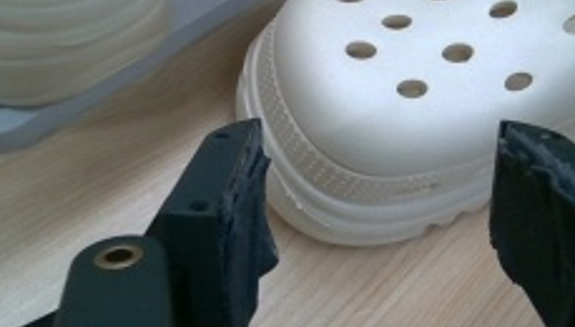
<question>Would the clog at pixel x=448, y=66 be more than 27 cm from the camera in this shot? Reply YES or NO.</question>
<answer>NO</answer>
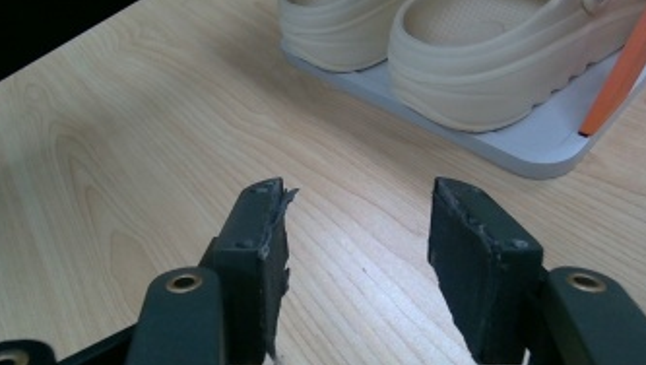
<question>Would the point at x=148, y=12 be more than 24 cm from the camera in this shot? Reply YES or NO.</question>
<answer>YES</answer>
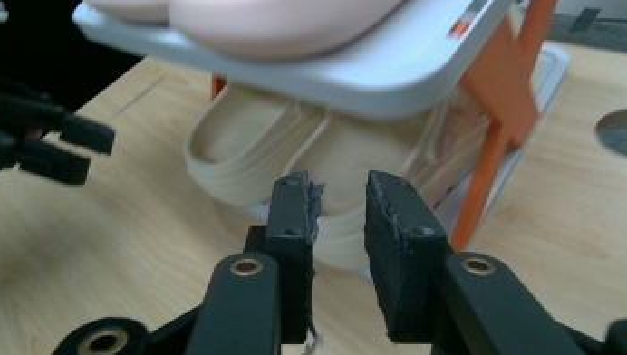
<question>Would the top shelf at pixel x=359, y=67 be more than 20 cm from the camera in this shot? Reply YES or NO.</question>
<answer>NO</answer>
